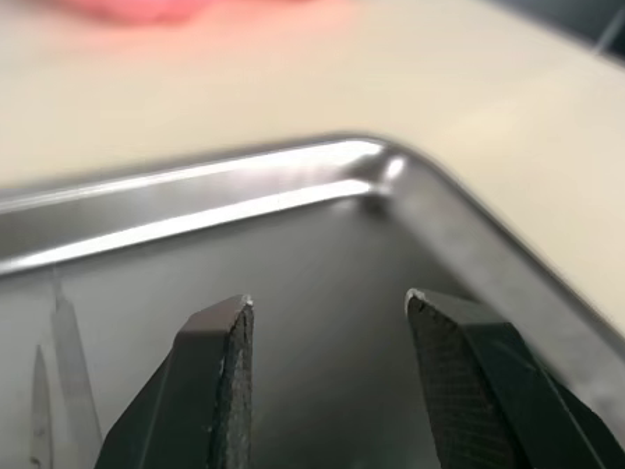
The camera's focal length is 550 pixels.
estimated 3D distance, pixel (236, 189) to pixel (18, 256) (m) ... 0.101
pixel (236, 189) vs pixel (66, 189) depth delta (m) ... 0.039
pixel (18, 256) depth (from camera) (m) ... 0.211
